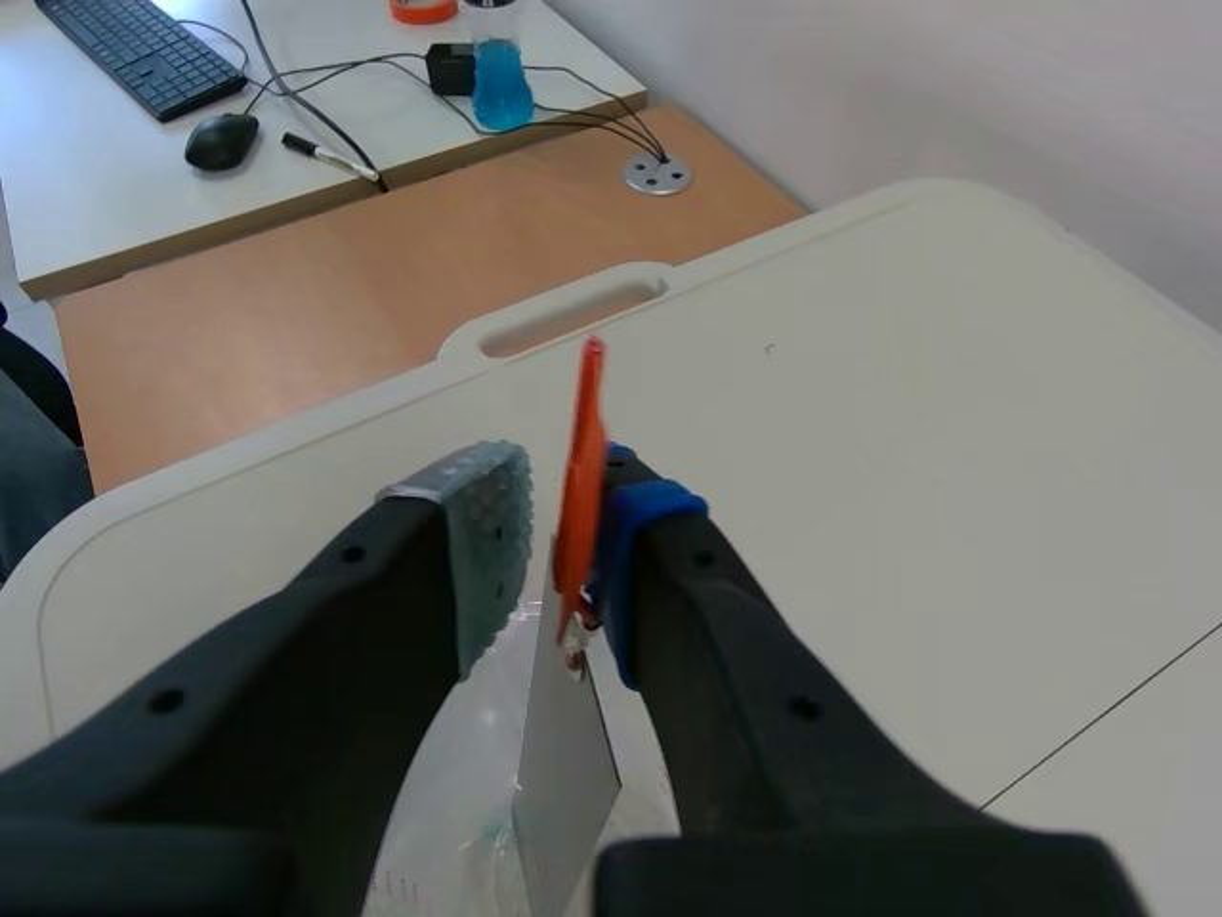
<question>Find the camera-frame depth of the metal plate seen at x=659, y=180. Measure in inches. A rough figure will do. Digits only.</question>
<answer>32</answer>
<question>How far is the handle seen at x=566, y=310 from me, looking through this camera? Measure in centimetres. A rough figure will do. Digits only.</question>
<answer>39</answer>
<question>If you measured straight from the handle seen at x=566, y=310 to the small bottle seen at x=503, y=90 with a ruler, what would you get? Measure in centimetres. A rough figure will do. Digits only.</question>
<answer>58</answer>
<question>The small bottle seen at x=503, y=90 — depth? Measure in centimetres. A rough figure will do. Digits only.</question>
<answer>85</answer>
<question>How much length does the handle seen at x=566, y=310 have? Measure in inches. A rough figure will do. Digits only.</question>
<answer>5</answer>
